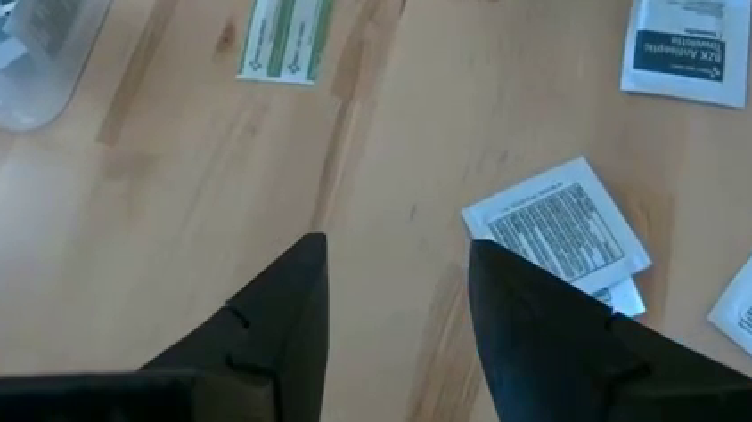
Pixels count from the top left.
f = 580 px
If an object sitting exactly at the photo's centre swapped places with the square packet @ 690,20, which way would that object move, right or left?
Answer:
right
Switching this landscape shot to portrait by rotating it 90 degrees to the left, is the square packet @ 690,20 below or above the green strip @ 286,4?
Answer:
above
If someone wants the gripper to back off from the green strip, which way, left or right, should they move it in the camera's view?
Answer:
right
